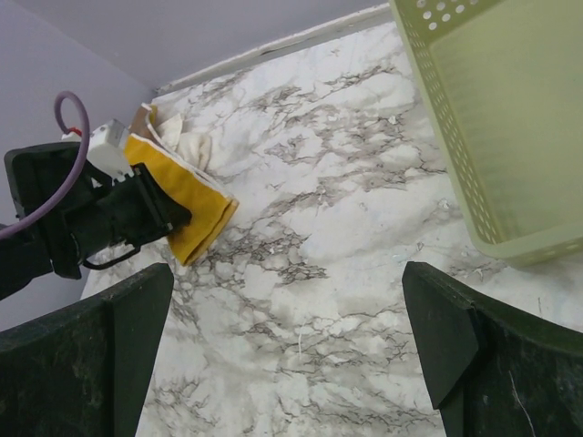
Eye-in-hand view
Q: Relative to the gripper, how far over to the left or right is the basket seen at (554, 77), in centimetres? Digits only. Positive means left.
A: -22.6
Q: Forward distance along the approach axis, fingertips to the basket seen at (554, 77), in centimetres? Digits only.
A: 23.0
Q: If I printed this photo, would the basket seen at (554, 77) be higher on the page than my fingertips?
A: yes
